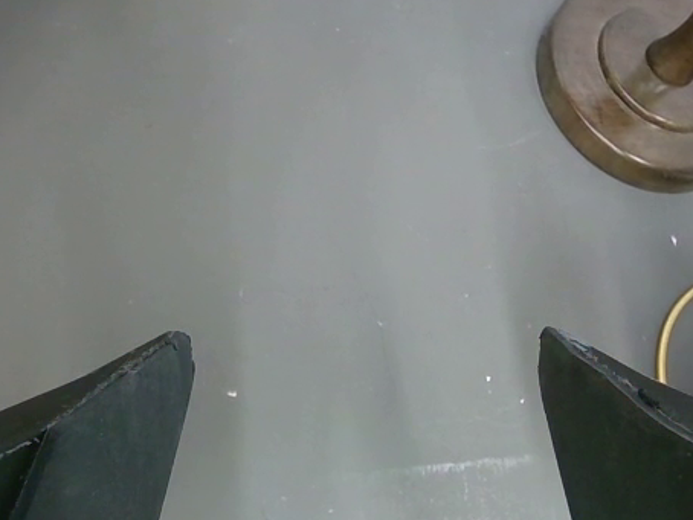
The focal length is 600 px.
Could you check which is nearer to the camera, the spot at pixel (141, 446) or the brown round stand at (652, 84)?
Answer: the spot at pixel (141, 446)
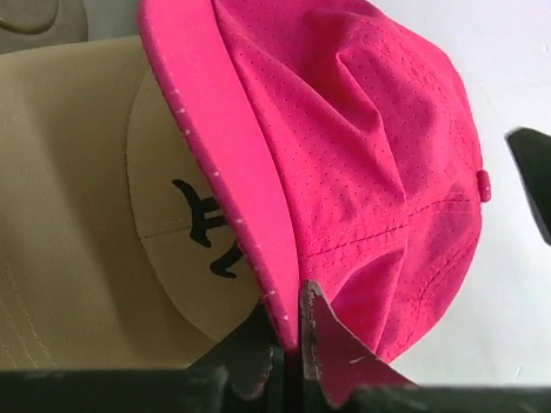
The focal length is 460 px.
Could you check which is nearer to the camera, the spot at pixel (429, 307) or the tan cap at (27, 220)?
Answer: the tan cap at (27, 220)
